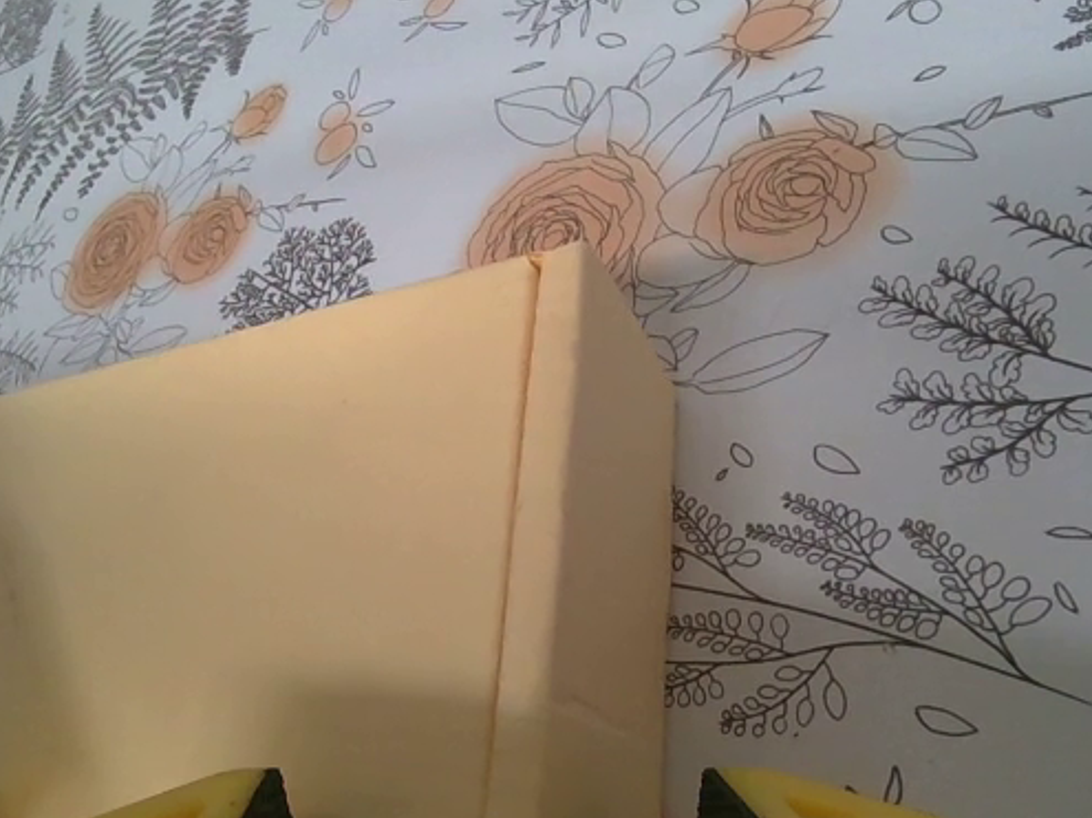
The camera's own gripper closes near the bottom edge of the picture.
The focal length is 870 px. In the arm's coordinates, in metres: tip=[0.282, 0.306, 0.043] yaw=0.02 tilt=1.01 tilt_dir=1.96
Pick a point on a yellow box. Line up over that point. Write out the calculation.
Yellow box: at (345, 545)
Where the gripper would land: (498, 812)
Offset right in the image ≈ -0.013 m
Offset up in the image ≈ 0.030 m
Image right, in the arm's axes = (cos(yaw), sin(yaw)) = (cos(0.02), sin(0.02)) = (1.000, 0.020)
Image up, in the arm's axes = (-sin(yaw), cos(yaw)) = (-0.020, 1.000)
Move = offset right · image right + offset up · image up = -0.013 · (1.000, 0.020) + 0.030 · (-0.020, 1.000) = (-0.014, 0.030) m
Target = tip + move = (0.282, 0.306) + (-0.014, 0.030) = (0.268, 0.336) m
Length of the move = √((-0.014)² + 0.030²) = 0.033 m
Lined up to begin with (within 0.02 m)? 0.033 ≥ 0.02, so no
